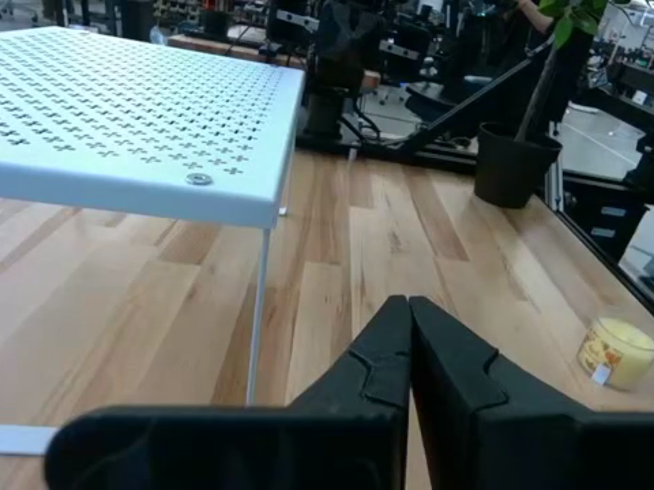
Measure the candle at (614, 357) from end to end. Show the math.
Real span: about 5.1 cm
Edges: (602, 382), (631, 325)
Apparent span = sqrt((631 - 602)^2 + (382 - 325)^2) = 64 px
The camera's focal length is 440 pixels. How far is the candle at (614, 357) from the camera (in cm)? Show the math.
Depth = focal length * real span / apparent span = 440 * 5.1 / 64 = 35.1 cm
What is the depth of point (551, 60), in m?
0.602
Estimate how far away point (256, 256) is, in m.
0.415
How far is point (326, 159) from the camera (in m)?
0.681
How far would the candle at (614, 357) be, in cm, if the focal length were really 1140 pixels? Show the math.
Depth = focal length * real span / apparent span = 1140 * 5.1 / 64 = 90.8 cm
